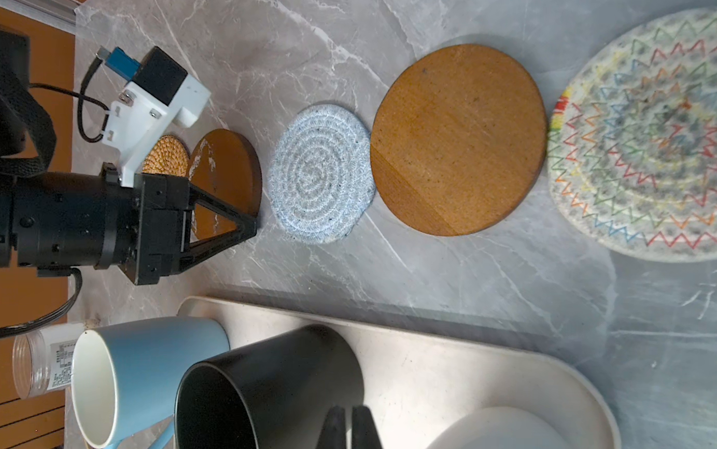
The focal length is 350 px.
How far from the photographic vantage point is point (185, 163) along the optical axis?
1.250 ft

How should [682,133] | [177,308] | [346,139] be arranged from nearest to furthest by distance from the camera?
[682,133], [346,139], [177,308]

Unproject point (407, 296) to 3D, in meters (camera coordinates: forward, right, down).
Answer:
(0.239, 0.033, 0.046)

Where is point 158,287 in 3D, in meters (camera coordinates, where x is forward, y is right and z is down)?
(0.420, -0.243, 0.072)

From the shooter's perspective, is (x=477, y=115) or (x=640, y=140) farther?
(x=477, y=115)

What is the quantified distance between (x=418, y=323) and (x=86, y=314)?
1.816 ft

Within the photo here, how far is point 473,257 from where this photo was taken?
8.50 inches

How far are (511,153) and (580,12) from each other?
78 millimetres

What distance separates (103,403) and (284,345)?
189mm

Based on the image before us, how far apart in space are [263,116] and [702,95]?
29.6 cm

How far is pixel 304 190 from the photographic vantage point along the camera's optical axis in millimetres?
284

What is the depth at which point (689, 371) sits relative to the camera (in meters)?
0.161

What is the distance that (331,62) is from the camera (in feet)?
0.921

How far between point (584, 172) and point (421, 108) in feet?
0.322

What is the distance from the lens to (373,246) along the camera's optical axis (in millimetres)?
255

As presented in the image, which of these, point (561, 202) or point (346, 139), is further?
point (346, 139)

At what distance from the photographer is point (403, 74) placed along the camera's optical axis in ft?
0.763

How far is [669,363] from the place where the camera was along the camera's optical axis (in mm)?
165

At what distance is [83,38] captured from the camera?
0.557 m

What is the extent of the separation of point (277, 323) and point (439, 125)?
0.202 meters

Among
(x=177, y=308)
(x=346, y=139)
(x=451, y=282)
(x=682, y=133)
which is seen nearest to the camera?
(x=682, y=133)

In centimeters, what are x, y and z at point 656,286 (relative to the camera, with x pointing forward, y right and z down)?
(16.9, 14.2, 2.8)

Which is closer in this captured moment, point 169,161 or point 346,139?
point 346,139
